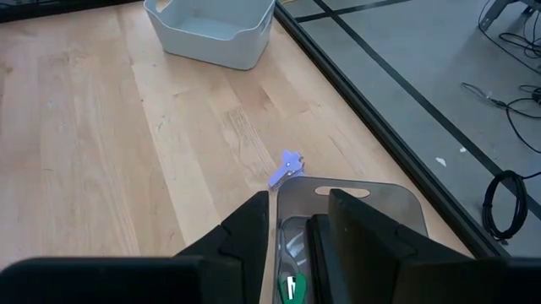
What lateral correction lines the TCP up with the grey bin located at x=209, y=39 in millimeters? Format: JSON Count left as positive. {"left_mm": 111}
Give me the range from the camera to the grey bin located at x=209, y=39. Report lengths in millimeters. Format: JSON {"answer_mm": 435}
